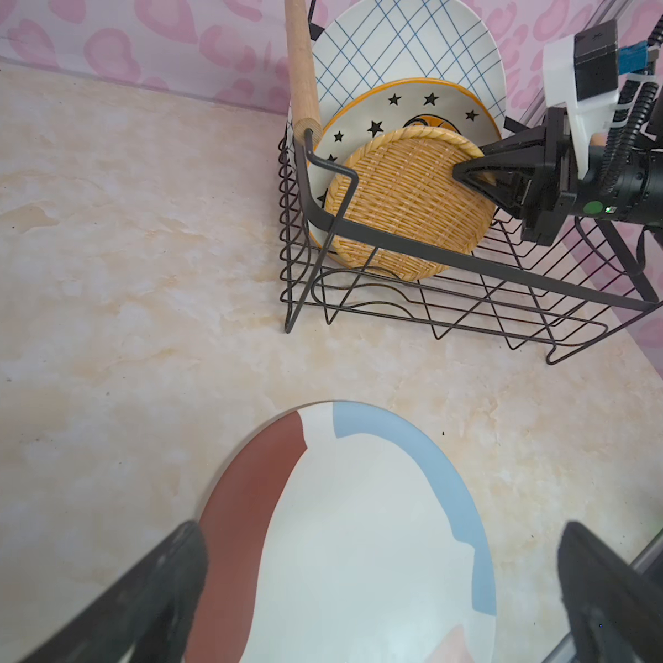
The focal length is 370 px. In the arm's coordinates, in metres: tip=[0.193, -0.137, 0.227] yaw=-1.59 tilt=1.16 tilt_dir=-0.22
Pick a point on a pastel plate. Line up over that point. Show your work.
Pastel plate: pixel (350, 558)
Where the gripper would land: (239, 604)
Offset right in the picture ≈ 0.079 m
Offset up in the picture ≈ 0.030 m
Picture right, in the arm's axes = (cos(yaw), sin(yaw)) = (cos(-1.59), sin(-1.59)) = (-0.019, -1.000)
Picture up, in the arm's axes = (-sin(yaw), cos(yaw)) = (1.000, -0.019)
Move = offset right · picture right + offset up · picture up = 0.079 · (-0.019, -1.000) + 0.030 · (1.000, -0.019) = (0.028, -0.080) m
Goal = tip + move = (0.193, -0.137) + (0.028, -0.080) = (0.221, -0.217) m
Distance to move = √(0.028² + (-0.080)²) = 0.085 m
Lined up to begin with (within 0.02 m)? 0.085 ≥ 0.02, so no
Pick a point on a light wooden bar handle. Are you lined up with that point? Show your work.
Light wooden bar handle: pixel (298, 33)
Where the gripper would land: (239, 604)
Offset right in the picture ≈ -0.054 m, after correcting for the viewing angle (in raw pixels, the point is right of the landing spot)
Offset up in the picture ≈ 0.321 m
Picture right, in the arm's axes = (cos(yaw), sin(yaw)) = (cos(-1.59), sin(-1.59)) = (-0.019, -1.000)
Picture up, in the arm's axes = (-sin(yaw), cos(yaw)) = (1.000, -0.019)
Move = offset right · picture right + offset up · picture up = -0.054 · (-0.019, -1.000) + 0.321 · (1.000, -0.019) = (0.322, 0.048) m
Goal = tip + move = (0.193, -0.137) + (0.322, 0.048) = (0.515, -0.089) m
Distance to move = √(0.322² + 0.048²) = 0.326 m
Lined up (within 0.02 m)? 0.326 ≥ 0.02, so no
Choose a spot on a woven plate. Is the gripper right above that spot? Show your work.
Woven plate: pixel (409, 199)
Where the gripper would land: (239, 604)
Offset right in the picture ≈ 0.085 m
Offset up in the picture ≈ 0.318 m
Picture right, in the arm's axes = (cos(yaw), sin(yaw)) = (cos(-1.59), sin(-1.59)) = (-0.019, -1.000)
Picture up, in the arm's axes = (-sin(yaw), cos(yaw)) = (1.000, -0.019)
Move = offset right · picture right + offset up · picture up = 0.085 · (-0.019, -1.000) + 0.318 · (1.000, -0.019) = (0.316, -0.091) m
Goal = tip + move = (0.193, -0.137) + (0.316, -0.091) = (0.509, -0.228) m
Distance to move = √(0.316² + (-0.091)²) = 0.329 m
Lined up (within 0.02 m)? 0.329 ≥ 0.02, so no
